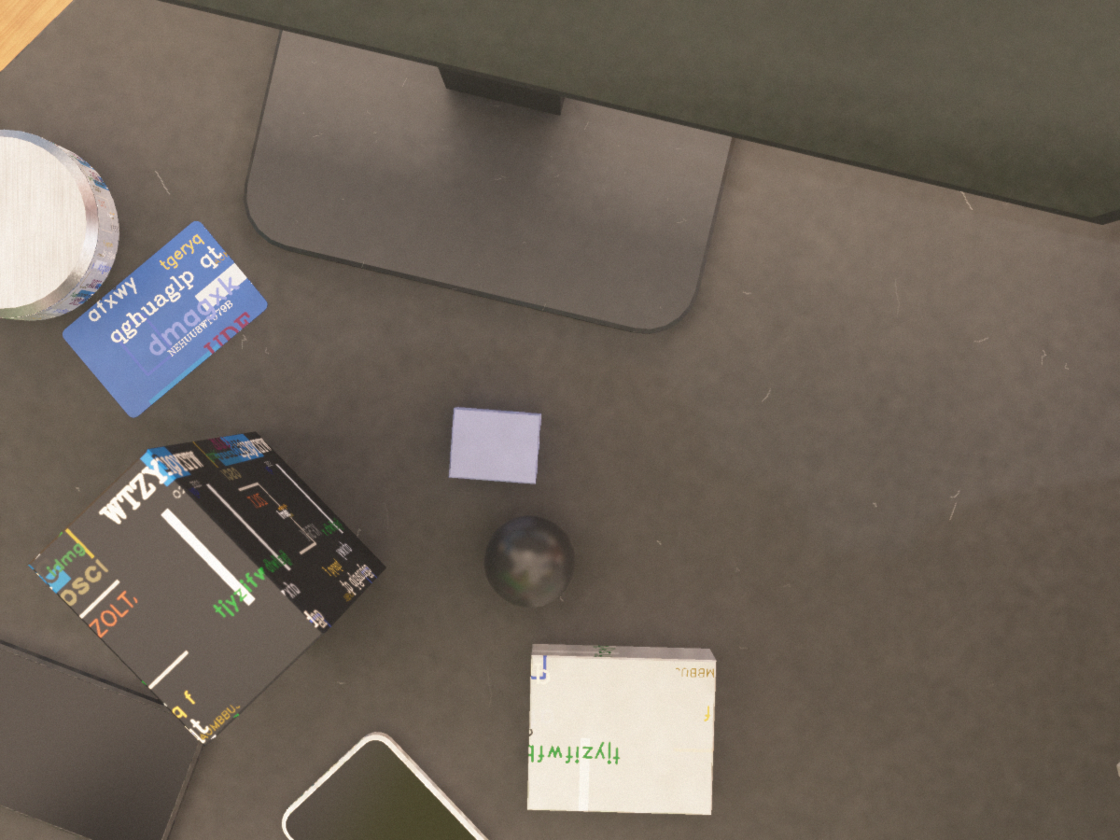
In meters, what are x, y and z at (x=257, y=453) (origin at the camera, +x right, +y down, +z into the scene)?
(-0.138, 0.015, 0.569)

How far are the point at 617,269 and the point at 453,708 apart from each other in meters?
0.23

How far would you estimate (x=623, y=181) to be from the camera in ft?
1.93

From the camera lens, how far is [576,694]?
0.58 metres

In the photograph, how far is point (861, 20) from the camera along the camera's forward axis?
0.33m

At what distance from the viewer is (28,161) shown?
56.3cm

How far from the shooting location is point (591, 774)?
1.900 ft

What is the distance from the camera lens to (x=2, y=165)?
0.56 metres

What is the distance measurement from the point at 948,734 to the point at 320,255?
37.8cm

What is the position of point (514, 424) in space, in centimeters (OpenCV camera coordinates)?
(-2.1, 0.2, 58.0)

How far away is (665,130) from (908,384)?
167 mm

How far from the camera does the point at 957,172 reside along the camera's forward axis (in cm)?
47.2

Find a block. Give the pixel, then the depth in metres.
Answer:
(495,445), 0.580 metres

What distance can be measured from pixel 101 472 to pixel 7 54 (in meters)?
1.06

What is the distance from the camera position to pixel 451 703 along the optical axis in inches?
23.82
